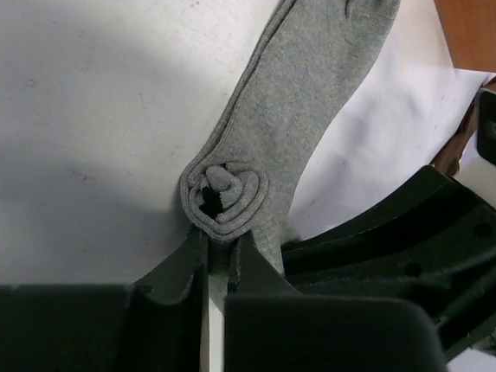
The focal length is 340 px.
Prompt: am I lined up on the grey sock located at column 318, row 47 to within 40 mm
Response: no

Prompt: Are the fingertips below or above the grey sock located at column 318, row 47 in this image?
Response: below

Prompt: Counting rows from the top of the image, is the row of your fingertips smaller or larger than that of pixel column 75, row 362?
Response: smaller

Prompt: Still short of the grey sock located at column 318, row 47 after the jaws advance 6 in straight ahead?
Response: no

